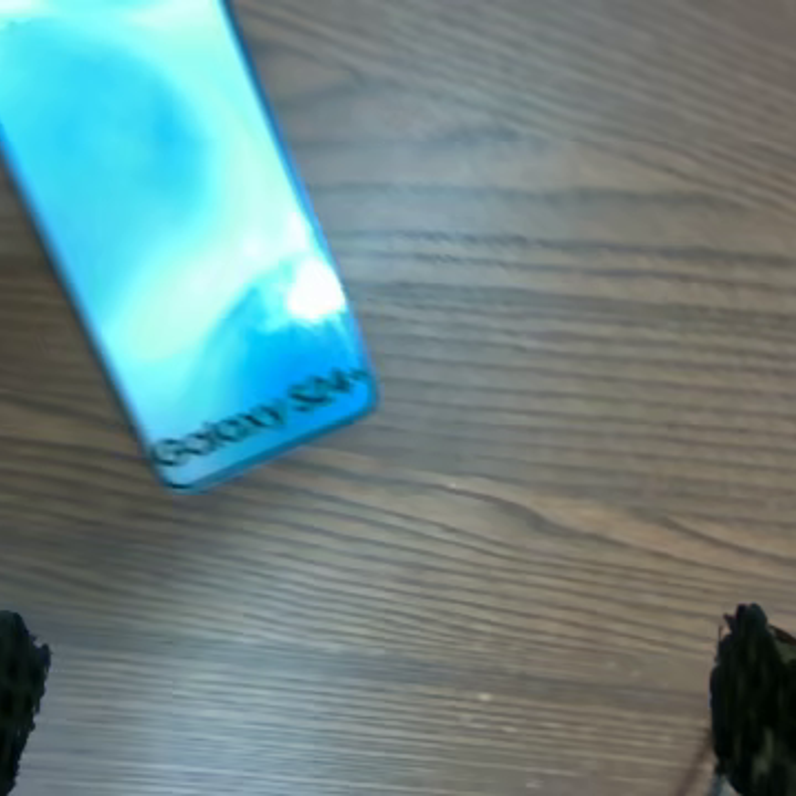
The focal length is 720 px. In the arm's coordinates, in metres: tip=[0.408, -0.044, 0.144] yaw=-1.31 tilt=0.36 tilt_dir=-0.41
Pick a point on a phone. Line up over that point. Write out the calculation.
Phone: pixel (111, 80)
Spot straight below the gripper: (283, 429)
Offset right in the picture ≈ -0.046 m
Offset up in the picture ≈ 0.101 m
Picture right, in the arm's axes = (cos(yaw), sin(yaw)) = (cos(-1.31), sin(-1.31)) = (0.258, -0.966)
Picture up, in the arm's axes = (-sin(yaw), cos(yaw)) = (0.966, 0.258)
Move = offset right · picture right + offset up · picture up = -0.046 · (0.258, -0.966) + 0.101 · (0.966, 0.258) = (0.086, 0.070) m
New position = tip + move = (0.408, -0.044) + (0.086, 0.070) = (0.494, 0.026) m
Distance to move = √(0.086² + 0.070²) = 0.111 m
Lined up before moving (within 0.02 m)? 0.111 ≥ 0.02, so no
